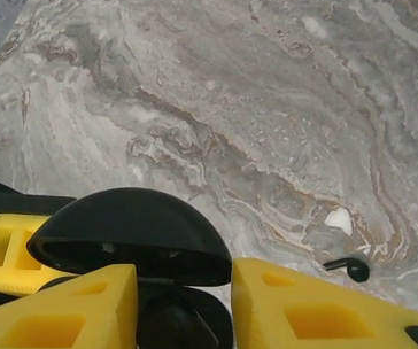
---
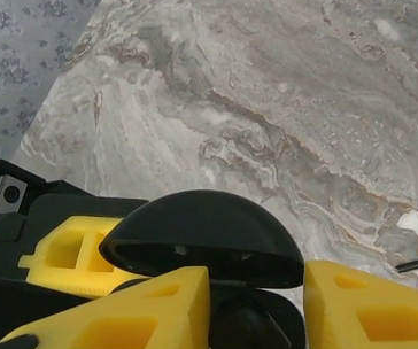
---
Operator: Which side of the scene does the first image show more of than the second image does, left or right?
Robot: right
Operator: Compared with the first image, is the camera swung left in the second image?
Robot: yes
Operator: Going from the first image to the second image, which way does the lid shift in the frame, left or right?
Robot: right
